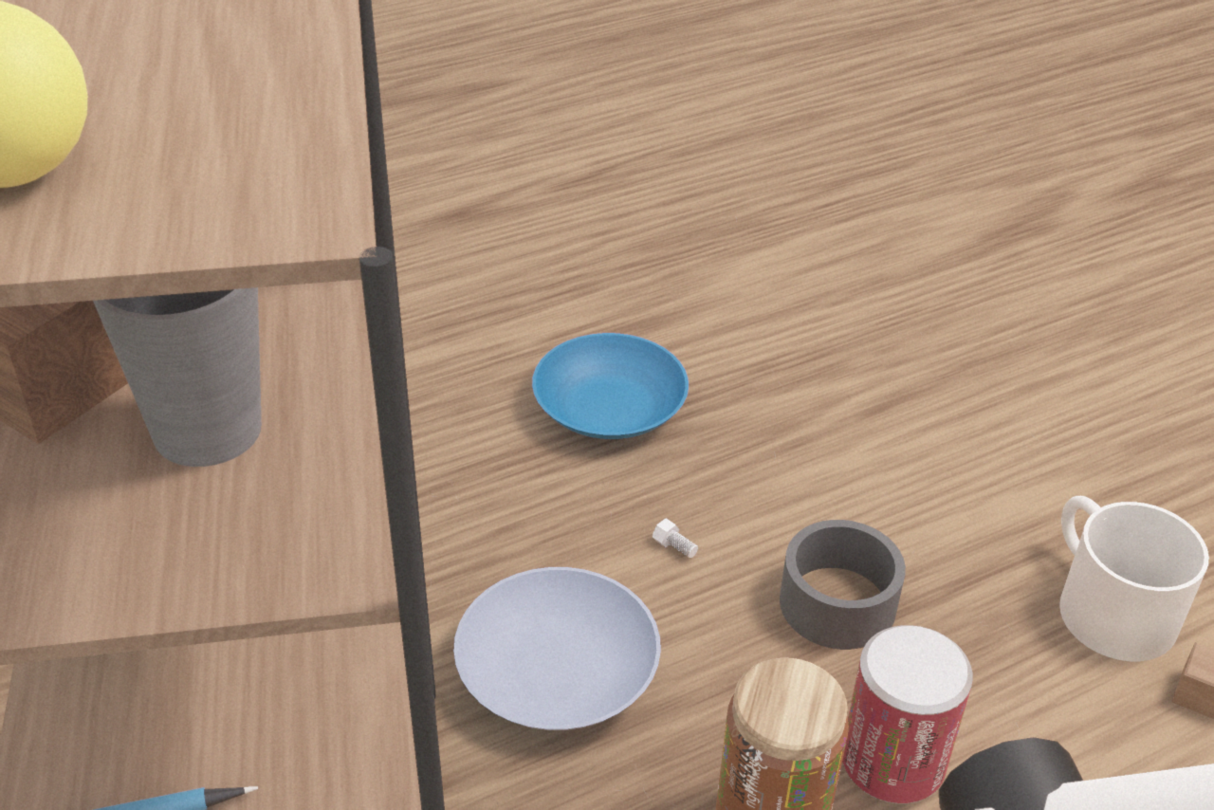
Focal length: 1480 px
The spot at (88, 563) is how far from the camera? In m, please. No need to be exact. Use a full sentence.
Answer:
From the viewpoint of this photo, the spot at (88, 563) is 0.66 m away.
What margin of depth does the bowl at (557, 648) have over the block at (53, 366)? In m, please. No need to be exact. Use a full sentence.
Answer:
The bowl at (557, 648) is farther from the camera than the block at (53, 366) by 0.41 m.
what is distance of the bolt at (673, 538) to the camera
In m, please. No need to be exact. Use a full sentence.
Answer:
The bolt at (673, 538) is at a depth of 1.19 m.
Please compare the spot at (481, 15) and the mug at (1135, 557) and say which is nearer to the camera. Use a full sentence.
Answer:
Of the spot at (481, 15) and the mug at (1135, 557), the camera is closer to the mug at (1135, 557).
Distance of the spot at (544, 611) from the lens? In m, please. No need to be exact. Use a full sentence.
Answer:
In camera coordinates, the spot at (544, 611) has a depth of 1.14 m.
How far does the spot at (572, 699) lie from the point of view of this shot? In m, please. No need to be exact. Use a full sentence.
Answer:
From the viewpoint of this photo, the spot at (572, 699) is 1.08 m away.
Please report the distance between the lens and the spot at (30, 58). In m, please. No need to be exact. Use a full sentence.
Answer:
The camera depth at the spot at (30, 58) is 0.51 m.
